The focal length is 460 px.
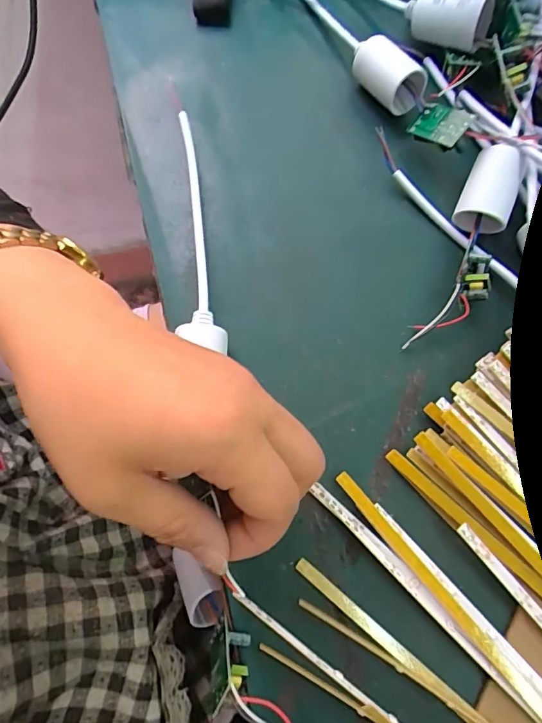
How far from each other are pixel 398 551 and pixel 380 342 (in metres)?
0.11

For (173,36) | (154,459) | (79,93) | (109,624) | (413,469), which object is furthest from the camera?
(79,93)

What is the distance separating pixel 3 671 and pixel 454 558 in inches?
9.10

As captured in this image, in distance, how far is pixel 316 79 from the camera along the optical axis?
312mm

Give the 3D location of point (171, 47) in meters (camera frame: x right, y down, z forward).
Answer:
(-0.070, -0.221, 0.323)

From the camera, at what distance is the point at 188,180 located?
0.28 metres

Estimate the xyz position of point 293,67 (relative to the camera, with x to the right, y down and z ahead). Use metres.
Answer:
(0.015, -0.203, 0.317)

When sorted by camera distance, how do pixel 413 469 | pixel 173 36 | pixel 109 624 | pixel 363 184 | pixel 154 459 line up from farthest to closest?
pixel 173 36
pixel 363 184
pixel 109 624
pixel 413 469
pixel 154 459

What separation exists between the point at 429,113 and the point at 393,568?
0.835ft

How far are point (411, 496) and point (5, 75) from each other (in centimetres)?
75.6

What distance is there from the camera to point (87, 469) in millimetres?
151

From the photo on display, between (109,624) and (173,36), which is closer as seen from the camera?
(109,624)

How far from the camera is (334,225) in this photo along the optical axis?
282 mm

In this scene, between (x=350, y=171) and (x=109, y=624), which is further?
(x=350, y=171)

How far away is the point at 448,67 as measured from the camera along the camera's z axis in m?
0.29

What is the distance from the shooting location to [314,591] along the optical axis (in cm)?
21.8

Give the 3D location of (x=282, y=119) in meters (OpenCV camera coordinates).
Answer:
(0.007, -0.159, 0.302)

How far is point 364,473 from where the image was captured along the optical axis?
23.6cm

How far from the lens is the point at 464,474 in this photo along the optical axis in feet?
0.72

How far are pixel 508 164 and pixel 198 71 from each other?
20.5 centimetres

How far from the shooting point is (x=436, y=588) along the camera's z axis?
214 millimetres

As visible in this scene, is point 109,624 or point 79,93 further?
point 79,93

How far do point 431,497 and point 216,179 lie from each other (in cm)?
22.6
